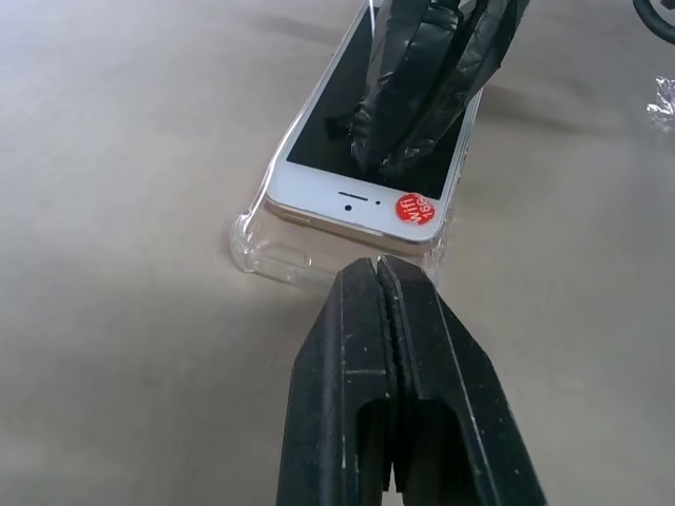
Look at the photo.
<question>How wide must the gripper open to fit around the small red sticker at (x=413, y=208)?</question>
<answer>Approx. 1.0 cm</answer>
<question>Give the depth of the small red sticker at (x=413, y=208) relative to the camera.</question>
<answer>Approx. 11.4 cm</answer>
